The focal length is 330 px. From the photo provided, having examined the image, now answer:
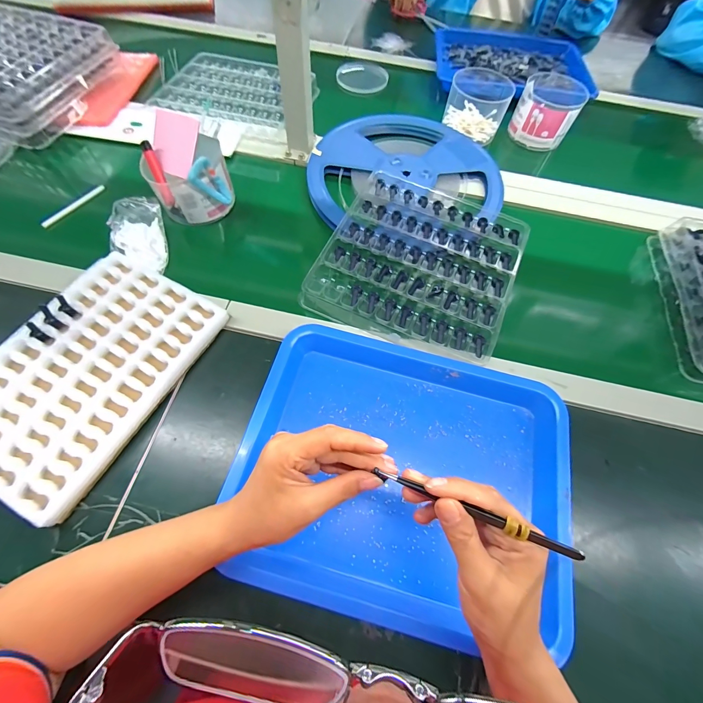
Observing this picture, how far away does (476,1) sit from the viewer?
2.845 feet

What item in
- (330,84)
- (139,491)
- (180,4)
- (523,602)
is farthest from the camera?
(180,4)

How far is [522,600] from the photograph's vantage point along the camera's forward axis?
213mm

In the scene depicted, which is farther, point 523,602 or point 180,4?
point 180,4

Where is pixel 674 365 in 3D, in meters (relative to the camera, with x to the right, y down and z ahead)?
(0.451, 0.020, 0.465)

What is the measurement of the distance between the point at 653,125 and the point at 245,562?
1.547 metres

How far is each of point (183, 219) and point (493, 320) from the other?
1.560 ft

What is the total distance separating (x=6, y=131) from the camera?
0.535 metres

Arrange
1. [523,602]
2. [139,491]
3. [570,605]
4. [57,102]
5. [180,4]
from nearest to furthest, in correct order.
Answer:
[523,602] < [570,605] < [139,491] < [57,102] < [180,4]

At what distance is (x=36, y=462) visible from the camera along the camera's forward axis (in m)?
0.329

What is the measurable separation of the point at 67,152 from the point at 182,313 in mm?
487

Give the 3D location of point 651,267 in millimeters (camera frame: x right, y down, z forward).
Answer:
(481, -135, 534)

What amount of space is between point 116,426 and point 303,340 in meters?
0.216

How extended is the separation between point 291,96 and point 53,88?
40.3cm

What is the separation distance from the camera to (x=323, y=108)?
688 mm

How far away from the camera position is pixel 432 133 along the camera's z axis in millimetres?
607

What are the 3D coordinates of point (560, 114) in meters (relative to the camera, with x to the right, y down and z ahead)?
(0.366, -0.415, 0.582)

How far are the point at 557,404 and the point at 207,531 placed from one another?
368mm

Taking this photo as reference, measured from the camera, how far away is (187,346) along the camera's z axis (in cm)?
39.2

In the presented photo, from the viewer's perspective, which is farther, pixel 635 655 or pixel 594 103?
pixel 594 103

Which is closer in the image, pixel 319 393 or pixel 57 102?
pixel 319 393

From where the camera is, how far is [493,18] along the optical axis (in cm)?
89.8

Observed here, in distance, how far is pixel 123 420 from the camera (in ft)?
1.157
